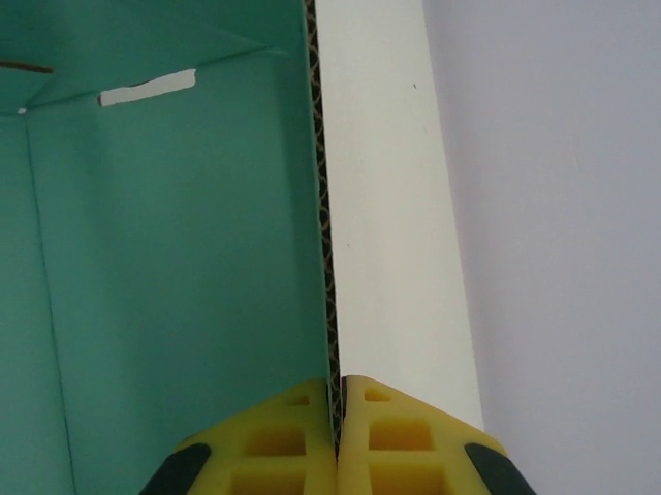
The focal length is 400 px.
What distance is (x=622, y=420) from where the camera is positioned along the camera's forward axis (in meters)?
0.377

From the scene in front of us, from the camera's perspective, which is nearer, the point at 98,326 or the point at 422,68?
the point at 98,326

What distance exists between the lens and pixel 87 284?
0.148 metres

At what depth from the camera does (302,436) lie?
0.230 ft

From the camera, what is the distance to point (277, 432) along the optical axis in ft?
0.233

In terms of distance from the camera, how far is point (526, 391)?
0.428 m

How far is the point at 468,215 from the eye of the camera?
45.8cm

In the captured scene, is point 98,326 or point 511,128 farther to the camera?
point 511,128

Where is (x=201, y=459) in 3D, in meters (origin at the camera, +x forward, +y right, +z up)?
(0.060, -0.020, -0.032)

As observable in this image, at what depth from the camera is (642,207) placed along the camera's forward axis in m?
0.361

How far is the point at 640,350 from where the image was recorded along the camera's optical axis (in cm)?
36.8

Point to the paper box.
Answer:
(165,258)

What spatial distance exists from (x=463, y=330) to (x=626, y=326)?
0.148 meters

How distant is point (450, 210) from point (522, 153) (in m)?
0.093

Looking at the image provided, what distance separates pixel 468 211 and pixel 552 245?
0.306 feet

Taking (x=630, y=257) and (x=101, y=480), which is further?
(x=630, y=257)

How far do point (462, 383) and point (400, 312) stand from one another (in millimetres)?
146

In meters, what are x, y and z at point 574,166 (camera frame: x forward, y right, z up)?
(0.391, 0.237, 0.079)
